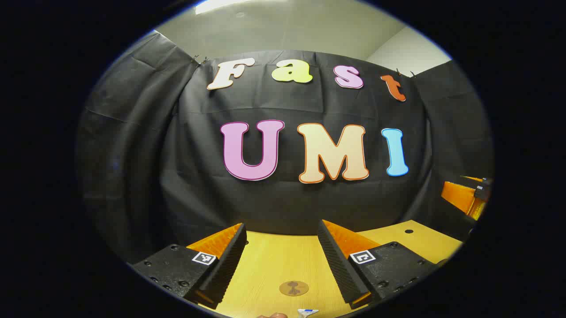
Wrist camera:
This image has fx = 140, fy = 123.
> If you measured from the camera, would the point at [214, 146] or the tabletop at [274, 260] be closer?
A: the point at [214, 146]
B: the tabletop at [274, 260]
B
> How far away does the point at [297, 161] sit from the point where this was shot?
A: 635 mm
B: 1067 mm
A
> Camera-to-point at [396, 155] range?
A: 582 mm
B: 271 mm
A
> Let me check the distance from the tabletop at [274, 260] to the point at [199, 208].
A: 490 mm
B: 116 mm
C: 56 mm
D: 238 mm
A
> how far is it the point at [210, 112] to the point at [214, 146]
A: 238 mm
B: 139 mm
A
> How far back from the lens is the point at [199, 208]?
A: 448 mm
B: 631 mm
B
